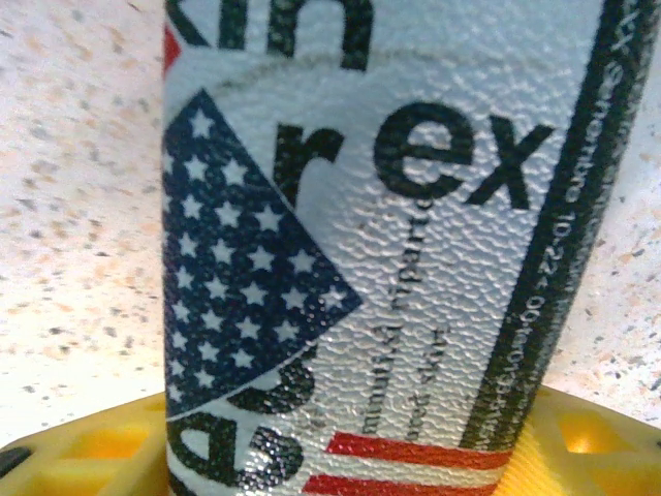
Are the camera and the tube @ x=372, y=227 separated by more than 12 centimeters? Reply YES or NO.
NO
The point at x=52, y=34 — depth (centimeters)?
approximately 7.9 centimeters
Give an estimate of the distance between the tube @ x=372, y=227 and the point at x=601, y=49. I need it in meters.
approximately 0.033 meters
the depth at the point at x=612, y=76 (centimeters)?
approximately 4.7 centimeters
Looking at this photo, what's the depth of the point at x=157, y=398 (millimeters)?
approximately 81 millimeters
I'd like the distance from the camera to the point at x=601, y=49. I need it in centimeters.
approximately 4.6 centimeters
